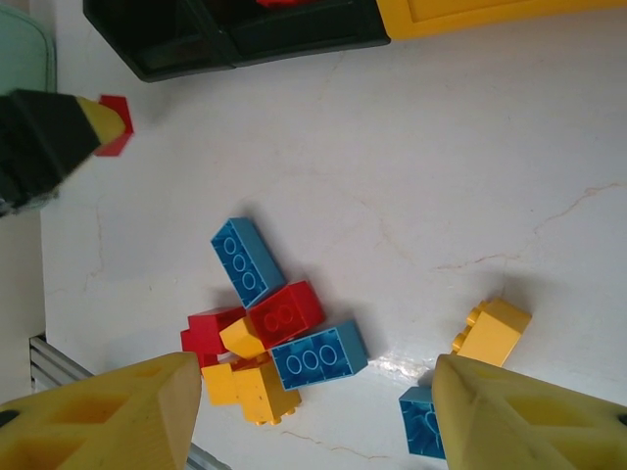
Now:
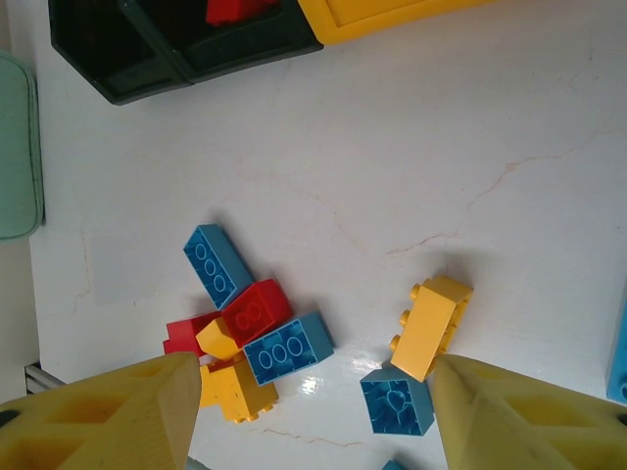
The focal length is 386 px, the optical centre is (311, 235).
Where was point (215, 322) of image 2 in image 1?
[242, 321]
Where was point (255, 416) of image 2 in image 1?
[278, 420]
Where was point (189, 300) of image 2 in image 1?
[212, 292]
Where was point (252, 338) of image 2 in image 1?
[281, 341]
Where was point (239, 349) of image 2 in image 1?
[265, 350]
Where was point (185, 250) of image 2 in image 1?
[213, 242]
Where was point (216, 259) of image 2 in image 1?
[246, 256]
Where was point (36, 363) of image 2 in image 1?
[41, 336]
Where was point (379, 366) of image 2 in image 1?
[416, 383]
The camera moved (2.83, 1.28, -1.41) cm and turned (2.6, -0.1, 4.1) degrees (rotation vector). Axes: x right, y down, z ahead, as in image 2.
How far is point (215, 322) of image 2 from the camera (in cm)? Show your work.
Same point in image 1: (242, 321)
Lens distortion: small
Without the rotation = (242, 321) rotated by (-2.6, 0.1, -4.1) degrees = (249, 344)
Shift in x = 249 - 215 = 34 px
Pixels from centre = 249 - 311 = -62 px
Depth = (focal length * move right - pixels from centre * move ahead) / shift = (386 * 2.83 - (-62) * (-1.41)) / 34 = (1092.38 - 87.42) / 34 = 1004.96 / 34 = 29.6 cm
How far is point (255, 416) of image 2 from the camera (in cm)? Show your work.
Same point in image 1: (278, 420)
Lens distortion: small
Without the rotation = (278, 420) rotated by (-2.6, 0.1, -4.1) degrees = (292, 444)
Shift in x = 292 - 255 = 37 px
Pixels from centre = 292 - 311 = -19 px
Depth = (focal length * move right - pixels from centre * move ahead) / shift = (386 * 2.83 - (-19) * (-1.41)) / 37 = (1092.38 - 26.79) / 37 = 1065.59 / 37 = 28.8 cm
